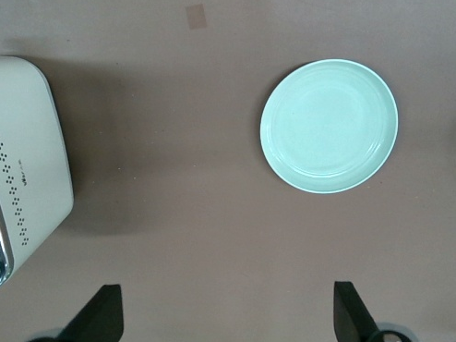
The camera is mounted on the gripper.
Along the gripper's pointing direction, would the plate at (x=329, y=121) lie beyond a 49 centimetres advance? True or false?
Answer: false
Euclidean distance, fingertips → the toaster?
Answer: ~34.8 centimetres
In the gripper's frame of reference, is the plate at (x=329, y=121) up or down from the jaws' axis, and how much?
Answer: up: 8.0 centimetres
How far do the fingertips need to slide left or right to match up with the plate at (x=329, y=121)?
Answer: right: 12.1 centimetres
